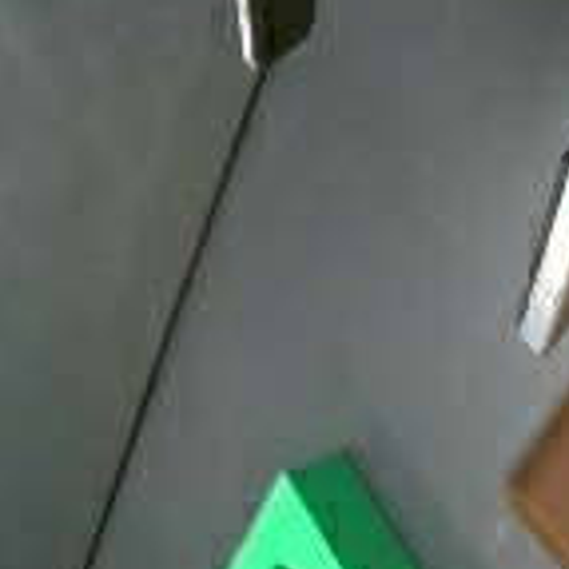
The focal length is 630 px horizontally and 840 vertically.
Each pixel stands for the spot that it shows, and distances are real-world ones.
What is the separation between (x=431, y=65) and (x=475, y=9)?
0.030 meters

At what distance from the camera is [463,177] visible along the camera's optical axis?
0.986 feet

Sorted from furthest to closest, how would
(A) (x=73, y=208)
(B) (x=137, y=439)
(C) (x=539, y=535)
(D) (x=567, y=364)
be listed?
1. (B) (x=137, y=439)
2. (A) (x=73, y=208)
3. (D) (x=567, y=364)
4. (C) (x=539, y=535)

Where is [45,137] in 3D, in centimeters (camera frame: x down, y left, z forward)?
(-6.6, 14.1, 38.9)

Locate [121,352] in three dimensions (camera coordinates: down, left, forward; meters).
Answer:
(0.035, 0.111, 0.444)

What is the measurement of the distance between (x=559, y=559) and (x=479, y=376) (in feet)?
0.413

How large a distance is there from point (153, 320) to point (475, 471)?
23.4 cm

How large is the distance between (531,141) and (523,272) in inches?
1.81

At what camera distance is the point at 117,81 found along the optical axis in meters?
0.378

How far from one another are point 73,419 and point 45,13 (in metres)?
0.211

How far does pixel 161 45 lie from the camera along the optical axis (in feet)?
1.218

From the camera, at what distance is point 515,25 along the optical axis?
282mm

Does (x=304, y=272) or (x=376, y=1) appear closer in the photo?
(x=376, y=1)

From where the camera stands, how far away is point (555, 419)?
0.583 ft

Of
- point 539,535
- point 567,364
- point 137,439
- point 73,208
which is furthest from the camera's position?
point 137,439

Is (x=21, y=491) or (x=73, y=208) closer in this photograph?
(x=73, y=208)

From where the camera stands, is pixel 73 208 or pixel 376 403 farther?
pixel 73 208

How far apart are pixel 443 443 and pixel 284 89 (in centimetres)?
18.2

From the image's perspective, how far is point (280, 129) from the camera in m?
0.379

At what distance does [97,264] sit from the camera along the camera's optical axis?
0.420 metres

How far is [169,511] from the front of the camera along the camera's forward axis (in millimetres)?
452

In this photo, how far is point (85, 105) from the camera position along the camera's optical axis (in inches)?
15.07

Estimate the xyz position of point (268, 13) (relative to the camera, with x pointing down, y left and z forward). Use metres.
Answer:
(-0.053, 0.004, 0.163)
